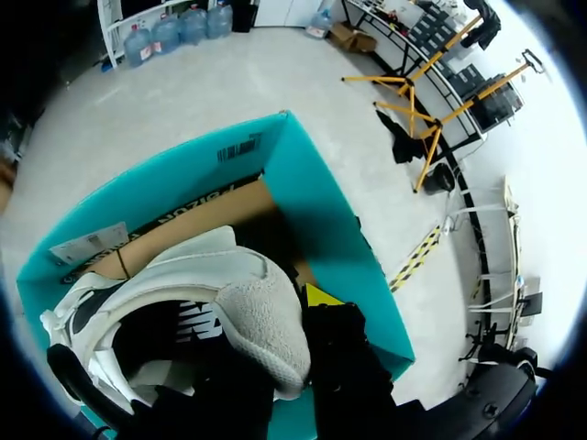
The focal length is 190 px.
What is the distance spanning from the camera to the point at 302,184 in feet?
0.606

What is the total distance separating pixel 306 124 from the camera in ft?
4.206

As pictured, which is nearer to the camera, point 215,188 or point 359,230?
point 359,230

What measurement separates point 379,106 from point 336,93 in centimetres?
50.0

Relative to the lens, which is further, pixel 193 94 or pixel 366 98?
pixel 366 98

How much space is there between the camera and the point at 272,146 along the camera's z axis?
189 millimetres

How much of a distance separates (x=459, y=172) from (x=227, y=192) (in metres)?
2.695

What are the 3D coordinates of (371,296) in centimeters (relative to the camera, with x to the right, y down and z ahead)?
(7.2, 7.6, 16.3)

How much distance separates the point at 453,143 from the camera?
166.1 cm

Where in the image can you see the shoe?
(197, 293)

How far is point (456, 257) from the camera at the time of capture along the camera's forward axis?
1.554m

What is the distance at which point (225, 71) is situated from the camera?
120.2cm

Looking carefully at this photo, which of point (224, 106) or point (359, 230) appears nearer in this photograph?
point (359, 230)

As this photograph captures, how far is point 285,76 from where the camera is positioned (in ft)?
4.421

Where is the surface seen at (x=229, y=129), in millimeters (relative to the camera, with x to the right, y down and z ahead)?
(-49, -65, 130)

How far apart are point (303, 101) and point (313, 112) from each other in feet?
0.422

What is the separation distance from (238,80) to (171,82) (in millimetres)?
578

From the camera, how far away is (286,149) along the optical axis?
179 millimetres
